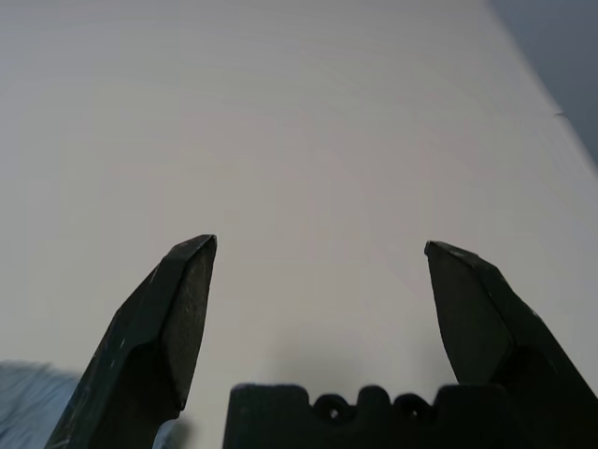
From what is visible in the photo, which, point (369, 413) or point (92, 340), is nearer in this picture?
point (369, 413)

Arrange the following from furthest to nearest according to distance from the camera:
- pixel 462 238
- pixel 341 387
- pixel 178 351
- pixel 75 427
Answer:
1. pixel 462 238
2. pixel 341 387
3. pixel 178 351
4. pixel 75 427

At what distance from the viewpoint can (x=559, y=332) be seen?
0.725ft

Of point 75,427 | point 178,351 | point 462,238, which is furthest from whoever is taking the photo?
point 462,238

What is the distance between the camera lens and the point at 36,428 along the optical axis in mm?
168

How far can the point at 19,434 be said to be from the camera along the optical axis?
167 millimetres

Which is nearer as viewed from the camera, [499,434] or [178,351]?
[499,434]

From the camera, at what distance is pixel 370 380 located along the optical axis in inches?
7.76

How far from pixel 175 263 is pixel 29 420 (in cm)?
15.0

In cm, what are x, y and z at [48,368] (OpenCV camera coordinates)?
(-13.1, 7.7, 19.4)

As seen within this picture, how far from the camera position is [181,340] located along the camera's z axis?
0.08 metres

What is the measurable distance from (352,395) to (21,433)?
15.8cm

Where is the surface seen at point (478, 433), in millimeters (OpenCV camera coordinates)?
(29, 33, 58)

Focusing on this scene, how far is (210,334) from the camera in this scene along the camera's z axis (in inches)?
8.56

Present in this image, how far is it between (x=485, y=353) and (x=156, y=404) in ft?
0.25

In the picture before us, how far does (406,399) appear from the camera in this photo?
64 mm

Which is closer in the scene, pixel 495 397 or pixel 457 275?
pixel 495 397

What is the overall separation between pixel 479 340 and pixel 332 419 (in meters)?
0.05

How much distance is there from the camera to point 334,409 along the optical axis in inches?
2.51

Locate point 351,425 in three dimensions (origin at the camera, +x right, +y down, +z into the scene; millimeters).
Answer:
(9, 32, 58)

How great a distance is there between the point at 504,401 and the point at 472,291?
0.120 feet

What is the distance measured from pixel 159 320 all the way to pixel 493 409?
0.06 meters

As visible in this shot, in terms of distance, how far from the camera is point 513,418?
60 millimetres
